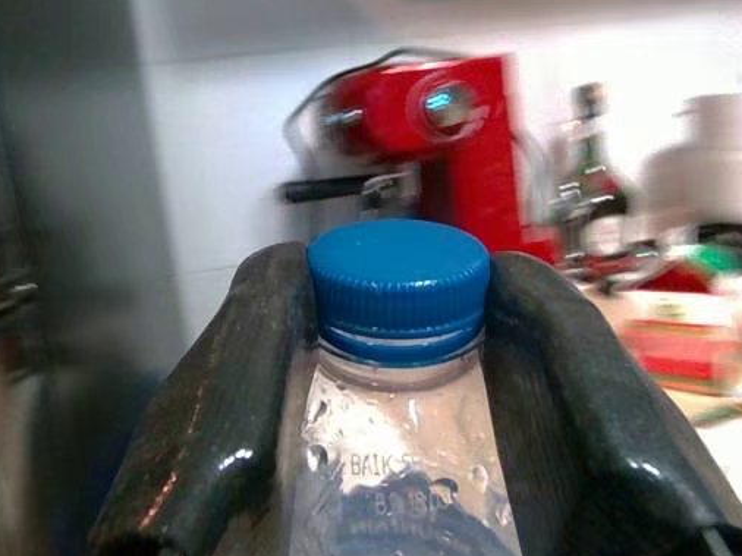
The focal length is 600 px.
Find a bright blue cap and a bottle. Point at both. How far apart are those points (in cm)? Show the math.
Bright blue cap: at (399, 283), depth ~ 8.2 cm
Bottle: at (596, 195), depth ~ 77.1 cm
Difference in the image plane ~ 32.0 cm
Depth difference = 77.1 - 8.2 = 68.9 cm
Total distance = sqrt(difference in the image plane**2 + depth difference**2) = sqrt(32.0**2 + 68.9**2) = 76.0 cm
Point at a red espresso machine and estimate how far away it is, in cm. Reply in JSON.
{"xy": [433, 112], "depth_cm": 61.3}
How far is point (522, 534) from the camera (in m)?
0.078
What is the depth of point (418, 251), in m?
0.093
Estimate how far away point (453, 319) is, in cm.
8.4
